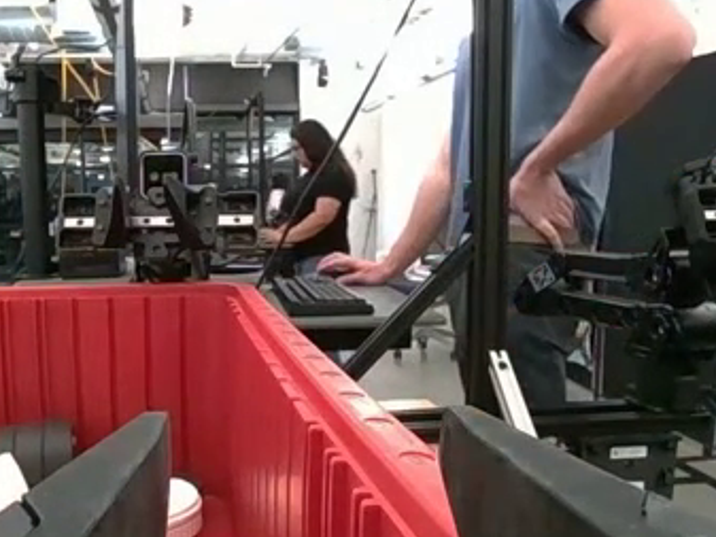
distance from camera to the point at (370,489)?
=> 19.3 centimeters
Depth check: is the point at (532,406) in front of the point at (58,523) from the camera's point of view? Write 1 for yes and 0 for no.
=> 0
distance from the point at (532,406) to the point at (481,149)?
=> 30.4 centimeters
Does the point at (481,149) appear closer to the camera than the point at (313,383) in this picture? Write 1 for yes and 0 for no.
=> 0
How far is the point at (192,338) from me, looking through this camera?
=> 59.4 centimeters
Along the viewing direction, how far away is the point at (498,251)?
=> 83.4 centimeters
Q: distance between the point at (313,383) and the point at (498,251)?
=> 57.8 centimeters
